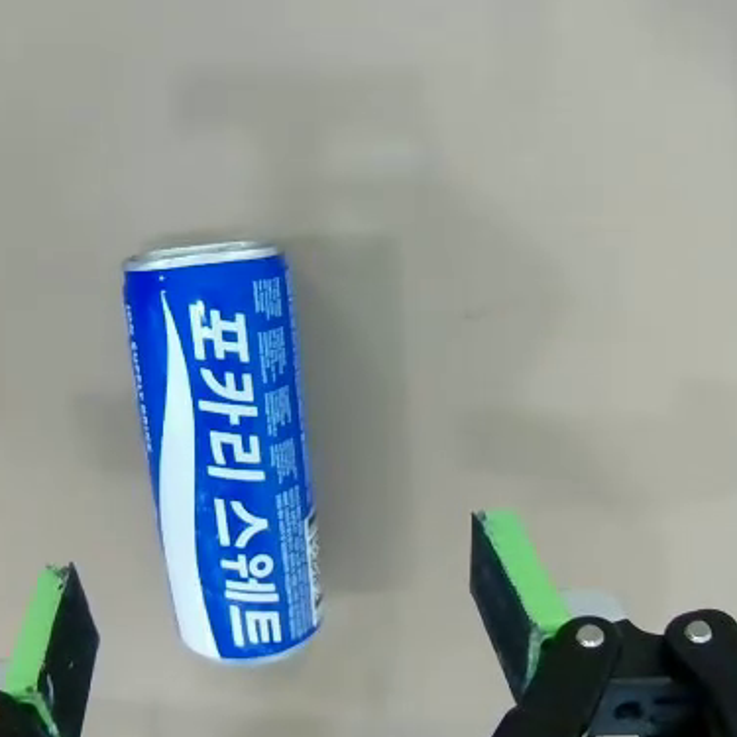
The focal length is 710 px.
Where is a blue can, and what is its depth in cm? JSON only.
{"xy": [211, 325], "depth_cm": 19.4}
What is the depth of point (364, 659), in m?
0.275
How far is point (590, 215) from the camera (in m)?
0.231
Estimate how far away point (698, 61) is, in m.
0.215
